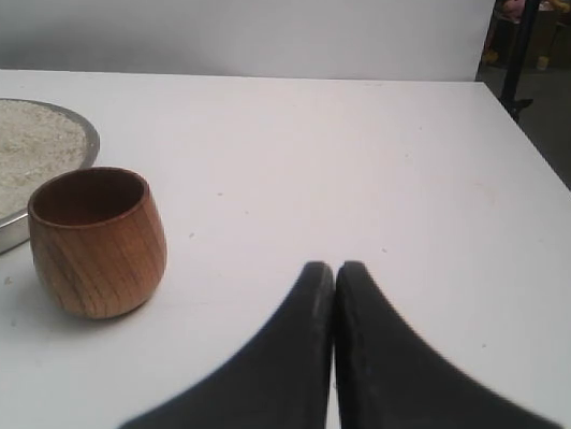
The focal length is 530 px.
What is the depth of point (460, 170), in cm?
52.5
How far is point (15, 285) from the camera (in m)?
0.359
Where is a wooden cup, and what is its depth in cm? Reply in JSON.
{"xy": [97, 236], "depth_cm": 29.6}
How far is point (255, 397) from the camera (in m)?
0.063
